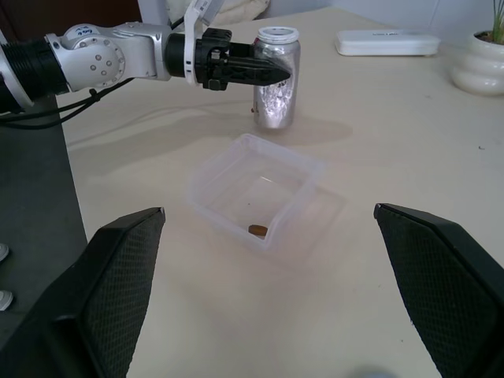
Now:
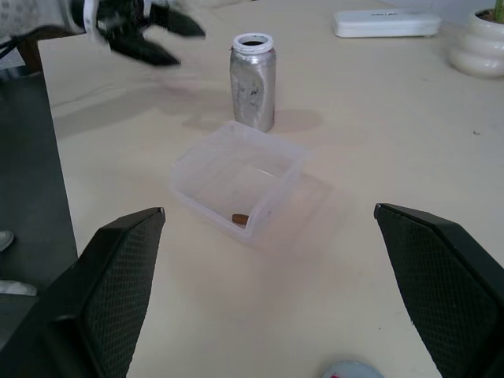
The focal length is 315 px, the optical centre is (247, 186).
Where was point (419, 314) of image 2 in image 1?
on the gripper
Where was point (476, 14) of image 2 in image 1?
[475, 35]
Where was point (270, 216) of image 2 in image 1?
[287, 227]
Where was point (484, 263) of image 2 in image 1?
on the gripper
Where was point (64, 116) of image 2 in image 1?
[75, 128]
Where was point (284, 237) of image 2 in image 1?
[302, 248]
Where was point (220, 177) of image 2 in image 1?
[234, 189]
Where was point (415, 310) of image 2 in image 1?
on the gripper
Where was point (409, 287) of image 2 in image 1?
on the gripper
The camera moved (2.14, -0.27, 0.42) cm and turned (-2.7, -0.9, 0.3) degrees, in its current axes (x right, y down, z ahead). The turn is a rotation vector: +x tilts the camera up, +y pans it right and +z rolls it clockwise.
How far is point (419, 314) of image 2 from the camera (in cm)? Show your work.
Match in image 1: it moves with the camera, so can't triangulate
Depth by eye ≈ 7.8 cm
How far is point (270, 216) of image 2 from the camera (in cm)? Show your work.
Match in image 1: (287, 227)
Lens distortion: small
Without the rotation = (287, 227) rotated by (2.7, 0.9, -0.3) degrees = (292, 212)
Disparity in x = 292 - 270 = 22 px
Pixels from centre = 292 - 247 = 45 px
Depth = (focal length · move right - pixels from centre · move ahead) / disparity = (315 · 2.14 - 45 · 0.42) / 22 = (674.1 - 18.9) / 22 = 655.2 / 22 = 29.8 cm
